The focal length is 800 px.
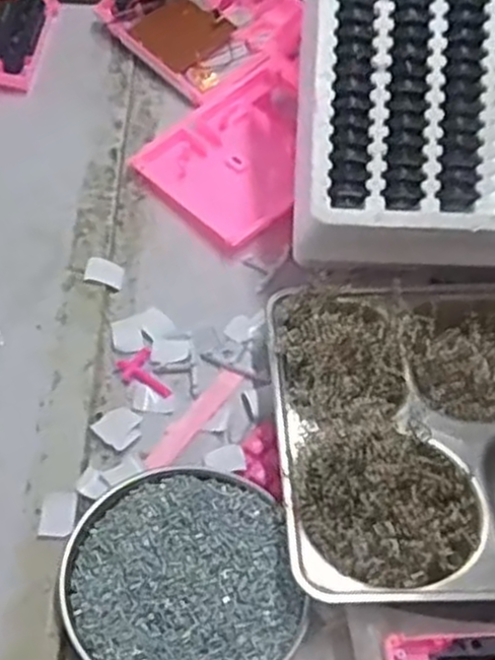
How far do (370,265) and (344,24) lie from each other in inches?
6.43

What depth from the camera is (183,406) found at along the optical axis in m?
0.523

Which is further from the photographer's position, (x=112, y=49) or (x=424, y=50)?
(x=112, y=49)

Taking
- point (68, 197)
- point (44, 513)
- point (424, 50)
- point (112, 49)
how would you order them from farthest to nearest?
point (112, 49)
point (68, 197)
point (424, 50)
point (44, 513)

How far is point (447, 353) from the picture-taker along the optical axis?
509 millimetres

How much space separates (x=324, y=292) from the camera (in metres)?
0.535

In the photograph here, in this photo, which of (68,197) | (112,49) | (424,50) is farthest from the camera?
(112,49)

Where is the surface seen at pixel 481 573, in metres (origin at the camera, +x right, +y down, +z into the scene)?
(0.123, 0.129, 0.423)

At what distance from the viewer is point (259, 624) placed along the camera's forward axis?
1.387ft

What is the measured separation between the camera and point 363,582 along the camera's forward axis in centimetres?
41.6

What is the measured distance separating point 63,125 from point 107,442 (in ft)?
1.017

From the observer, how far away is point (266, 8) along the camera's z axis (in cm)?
75.8

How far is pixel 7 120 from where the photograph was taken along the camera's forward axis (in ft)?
2.253

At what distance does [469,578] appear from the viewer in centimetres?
42.2

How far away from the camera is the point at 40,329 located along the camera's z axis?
0.547m

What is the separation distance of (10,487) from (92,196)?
0.852 ft

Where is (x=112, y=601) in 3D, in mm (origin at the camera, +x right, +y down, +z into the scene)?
(-75, 150, 420)

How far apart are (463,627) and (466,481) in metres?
0.084

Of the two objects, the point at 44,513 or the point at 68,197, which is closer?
the point at 44,513

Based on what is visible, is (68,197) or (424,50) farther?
(68,197)

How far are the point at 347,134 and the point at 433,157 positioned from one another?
5.4 cm

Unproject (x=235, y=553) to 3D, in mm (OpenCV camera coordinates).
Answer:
(-7, 128, 444)

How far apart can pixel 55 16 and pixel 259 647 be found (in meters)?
0.605
